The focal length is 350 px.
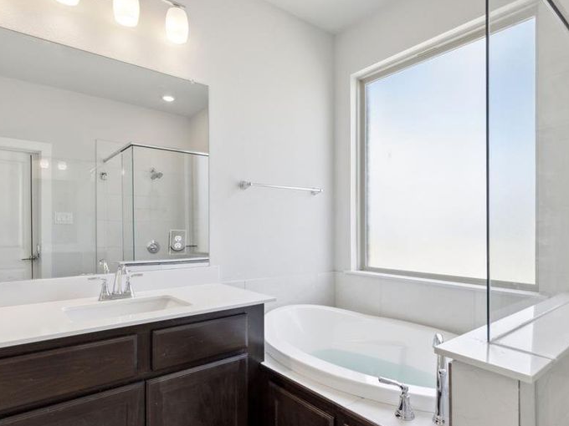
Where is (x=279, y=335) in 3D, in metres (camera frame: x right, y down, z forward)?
(-0.03, 0.73, 2.09)

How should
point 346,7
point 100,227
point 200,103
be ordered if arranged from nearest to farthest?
point 100,227
point 200,103
point 346,7

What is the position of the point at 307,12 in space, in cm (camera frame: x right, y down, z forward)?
(16, -142, 253)

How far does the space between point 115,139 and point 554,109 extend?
6.18ft

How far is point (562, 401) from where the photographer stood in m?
0.99

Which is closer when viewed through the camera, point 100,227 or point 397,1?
point 100,227

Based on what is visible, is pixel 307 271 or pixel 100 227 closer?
pixel 100 227

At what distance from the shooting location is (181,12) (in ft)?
6.35

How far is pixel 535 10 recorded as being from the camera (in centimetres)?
115

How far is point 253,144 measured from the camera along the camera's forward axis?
2329 millimetres

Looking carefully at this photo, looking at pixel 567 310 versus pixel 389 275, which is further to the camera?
pixel 389 275

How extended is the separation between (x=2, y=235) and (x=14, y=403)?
74cm

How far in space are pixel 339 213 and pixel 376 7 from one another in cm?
147

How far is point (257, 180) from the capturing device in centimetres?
234

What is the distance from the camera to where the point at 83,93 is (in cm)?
174

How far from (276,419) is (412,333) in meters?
0.98

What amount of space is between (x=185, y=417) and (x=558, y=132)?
5.78 ft

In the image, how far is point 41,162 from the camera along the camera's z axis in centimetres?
160

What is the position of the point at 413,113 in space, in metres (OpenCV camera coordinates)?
(0.88, -0.68, 2.43)

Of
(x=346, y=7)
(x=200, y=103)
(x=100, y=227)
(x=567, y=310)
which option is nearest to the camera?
(x=567, y=310)

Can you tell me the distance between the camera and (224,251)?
2165 mm

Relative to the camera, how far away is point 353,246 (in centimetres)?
269

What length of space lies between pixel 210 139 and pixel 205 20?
0.70 metres
